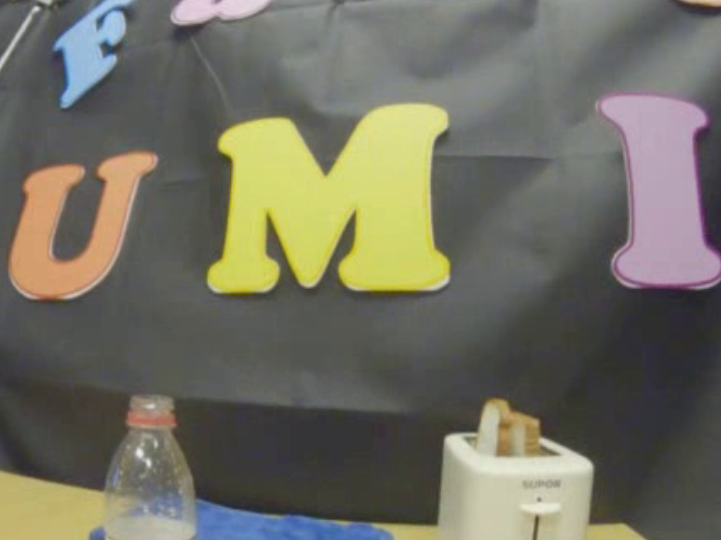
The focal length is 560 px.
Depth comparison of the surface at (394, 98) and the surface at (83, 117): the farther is the surface at (83, 117).
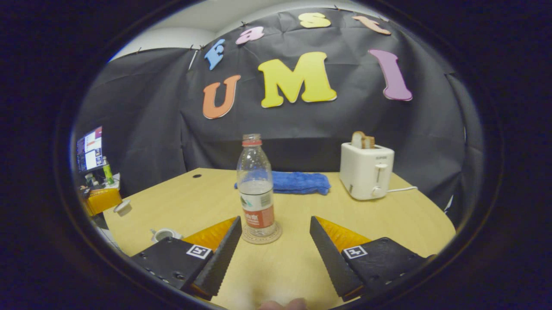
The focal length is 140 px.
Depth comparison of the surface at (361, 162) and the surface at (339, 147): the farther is the surface at (339, 147).
